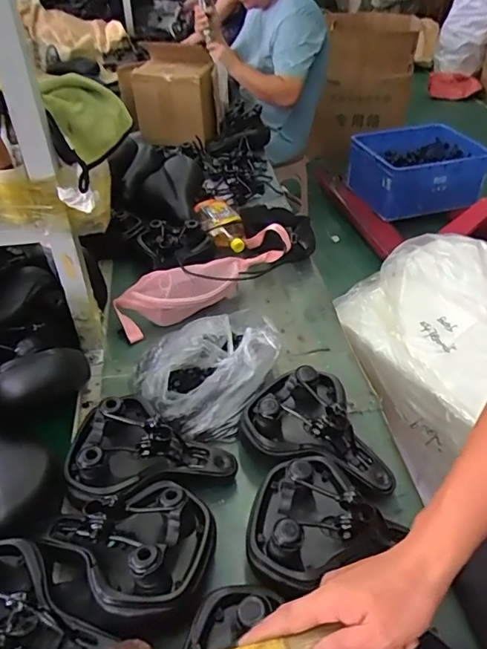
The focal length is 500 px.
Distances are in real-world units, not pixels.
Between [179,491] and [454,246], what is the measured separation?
108.2 centimetres

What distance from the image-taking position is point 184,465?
75.2 cm

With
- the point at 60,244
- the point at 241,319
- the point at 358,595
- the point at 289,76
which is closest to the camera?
the point at 358,595

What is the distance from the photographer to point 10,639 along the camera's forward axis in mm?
522

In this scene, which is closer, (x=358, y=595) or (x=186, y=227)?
(x=358, y=595)

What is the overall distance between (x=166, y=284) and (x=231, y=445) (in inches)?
14.63

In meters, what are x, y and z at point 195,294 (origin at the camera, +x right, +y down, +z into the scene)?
(-0.098, -0.061, 1.021)

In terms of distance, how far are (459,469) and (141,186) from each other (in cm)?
119.8

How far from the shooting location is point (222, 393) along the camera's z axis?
83.4cm

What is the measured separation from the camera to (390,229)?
2468mm

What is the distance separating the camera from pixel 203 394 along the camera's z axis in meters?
0.822

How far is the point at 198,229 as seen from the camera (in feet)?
3.876

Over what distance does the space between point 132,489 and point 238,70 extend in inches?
70.57

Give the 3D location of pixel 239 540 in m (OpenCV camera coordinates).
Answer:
(-0.006, 0.309, 0.717)

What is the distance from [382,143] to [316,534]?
7.640 ft

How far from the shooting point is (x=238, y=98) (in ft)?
5.854

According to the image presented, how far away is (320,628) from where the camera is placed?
41.8 cm

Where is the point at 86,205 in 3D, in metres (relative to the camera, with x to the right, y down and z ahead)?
(-0.250, -0.190, 0.798)

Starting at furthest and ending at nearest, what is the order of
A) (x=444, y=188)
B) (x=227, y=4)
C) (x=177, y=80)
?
1. (x=444, y=188)
2. (x=227, y=4)
3. (x=177, y=80)

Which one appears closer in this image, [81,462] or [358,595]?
[358,595]

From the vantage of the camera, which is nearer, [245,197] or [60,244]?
[60,244]

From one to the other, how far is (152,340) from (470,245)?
0.936 m

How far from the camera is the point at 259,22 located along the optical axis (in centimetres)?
196.2
